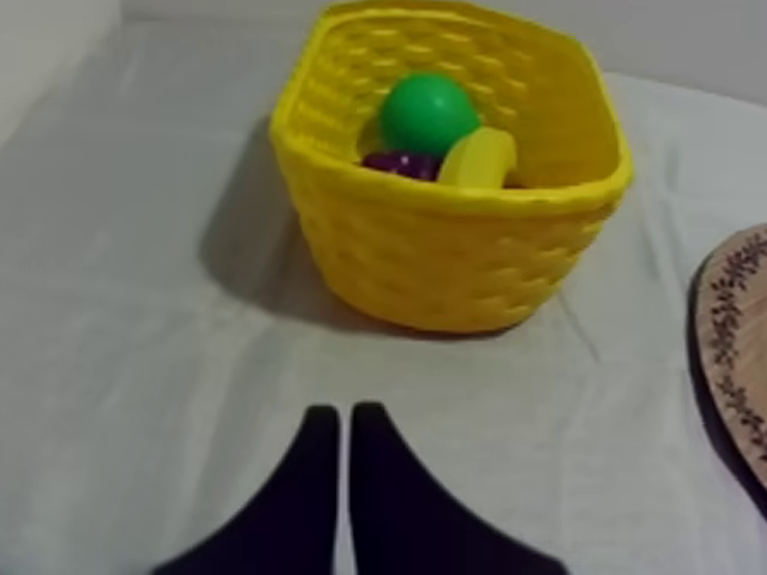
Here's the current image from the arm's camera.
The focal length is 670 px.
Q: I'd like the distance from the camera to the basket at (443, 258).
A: 30.8cm.
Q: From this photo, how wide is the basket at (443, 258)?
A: 17.0cm.
